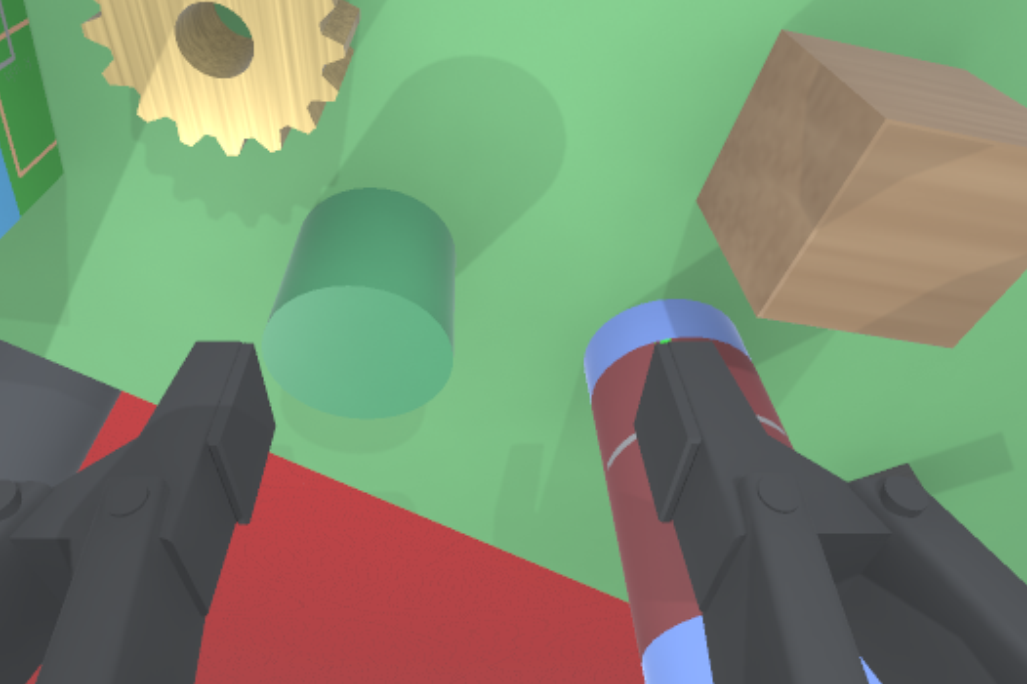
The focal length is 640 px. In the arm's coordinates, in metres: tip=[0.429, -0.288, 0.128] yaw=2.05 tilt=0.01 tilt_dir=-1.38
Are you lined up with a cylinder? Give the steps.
Cylinder: pixel (366, 307)
Where the gripper would land: (459, 179)
Gap right in the image ≈ -0.019 m
Gap up in the image ≈ -0.008 m
Image right, in the arm's axes = (cos(yaw), sin(yaw)) = (cos(2.05), sin(2.05)) = (-0.461, 0.887)
Image up, in the arm's axes = (-sin(yaw), cos(yaw)) = (-0.887, -0.461)
Move = gap right · image right + gap up · image up = -0.019 · (-0.461, 0.887) + (-0.008) · (-0.887, -0.461) = (0.016, -0.013) m
Goal = tip + move = (0.429, -0.288) + (0.016, -0.013) = (0.445, -0.301) m
Distance to move = √(0.016² + (-0.013)²) = 0.021 m
Lined up (within 0.02 m)? 0.021 ≥ 0.02, so no
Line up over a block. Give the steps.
Block: pixel (887, 192)
Where the gripper would land: (459, 179)
Gap right in the image ≈ 0.072 m
Gap up in the image ≈ 0.023 m, after correcting for the viewing angle (in raw pixels, the point is below the landing spot)
Image right, in the arm's axes = (cos(yaw), sin(yaw)) = (cos(2.05), sin(2.05)) = (-0.461, 0.887)
Image up, in the arm's axes = (-sin(yaw), cos(yaw)) = (-0.887, -0.461)
Move = gap right · image right + gap up · image up = 0.072 · (-0.461, 0.887) + 0.023 · (-0.887, -0.461) = (-0.054, 0.053) m
Goal = tip + move = (0.429, -0.288) + (-0.054, 0.053) = (0.375, -0.235) m
Distance to move = √((-0.054)² + 0.053²) = 0.076 m
Lined up before moving (within 0.02 m)? 0.076 ≥ 0.02, so no
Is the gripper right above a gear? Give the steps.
Gear: pixel (196, 42)
Where the gripper would land: (459, 179)
Gap right in the image ≈ -0.049 m
Gap up in the image ≈ 0.038 m
Image right, in the arm's axes = (cos(yaw), sin(yaw)) = (cos(2.05), sin(2.05)) = (-0.461, 0.887)
Image up, in the arm's axes = (-sin(yaw), cos(yaw)) = (-0.887, -0.461)
Move = gap right · image right + gap up · image up = -0.049 · (-0.461, 0.887) + 0.038 · (-0.887, -0.461) = (-0.011, -0.061) m
Goal = tip + move = (0.429, -0.288) + (-0.011, -0.061) = (0.418, -0.349) m
Distance to move = √((-0.011)² + (-0.061)²) = 0.062 m
Lined up (within 0.02 m)? 0.062 ≥ 0.02, so no
